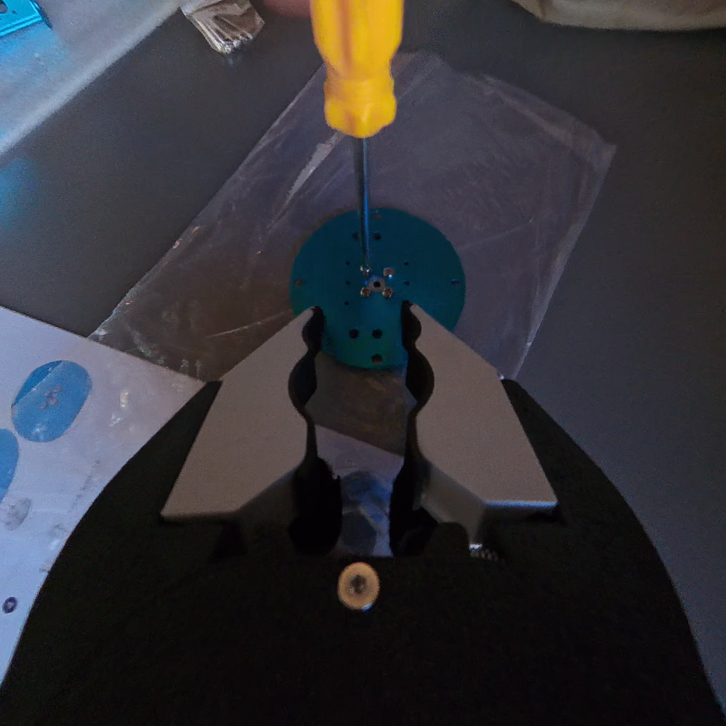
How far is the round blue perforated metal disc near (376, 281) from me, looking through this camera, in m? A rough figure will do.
It's roughly 0.16 m from the lens.

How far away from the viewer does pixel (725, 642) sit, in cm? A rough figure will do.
The depth is 13 cm.

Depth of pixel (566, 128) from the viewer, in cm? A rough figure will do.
I'd say 18 cm.

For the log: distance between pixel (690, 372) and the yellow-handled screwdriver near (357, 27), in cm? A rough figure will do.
Roughly 18 cm.

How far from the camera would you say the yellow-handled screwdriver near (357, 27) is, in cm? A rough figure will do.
Roughly 6 cm.

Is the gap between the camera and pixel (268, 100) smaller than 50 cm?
Yes.

